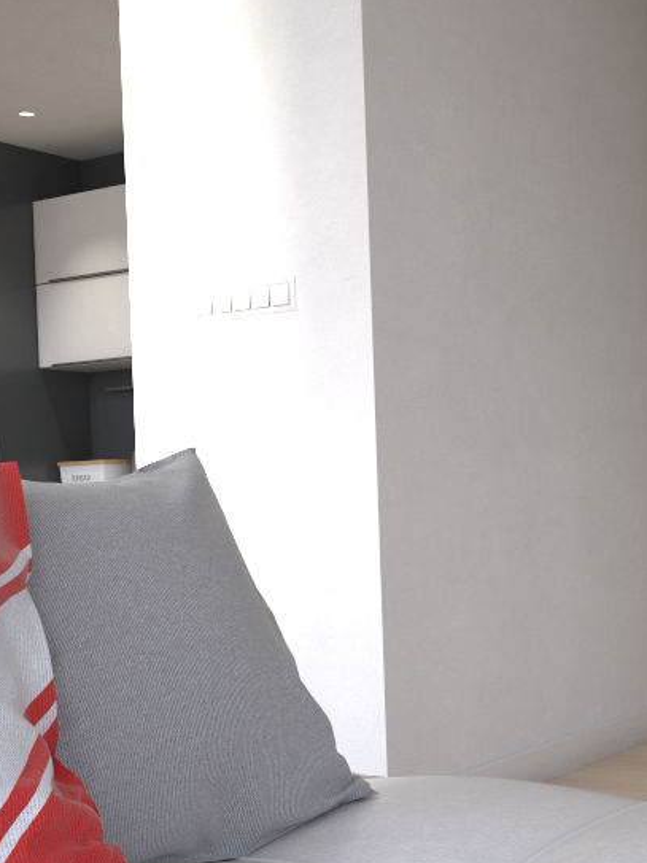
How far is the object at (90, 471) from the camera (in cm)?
682.9
